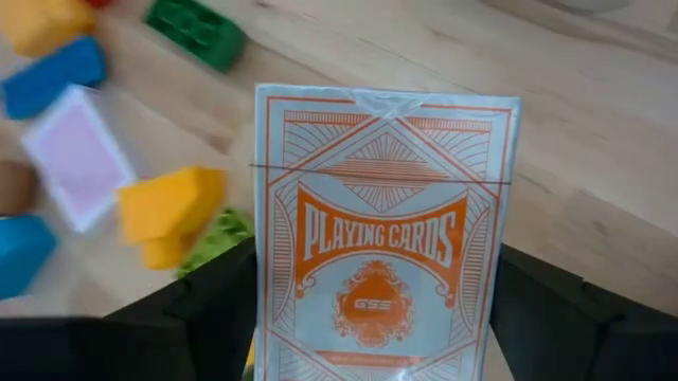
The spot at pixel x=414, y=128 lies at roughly 8 centimeters from the camera.
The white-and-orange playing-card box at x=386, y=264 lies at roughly 9 centimeters from the camera.
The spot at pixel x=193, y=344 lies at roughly 6 centimeters from the camera.
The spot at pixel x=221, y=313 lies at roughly 7 centimeters from the camera.
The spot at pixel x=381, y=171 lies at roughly 9 centimeters from the camera.
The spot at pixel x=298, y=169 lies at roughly 9 centimeters from the camera.
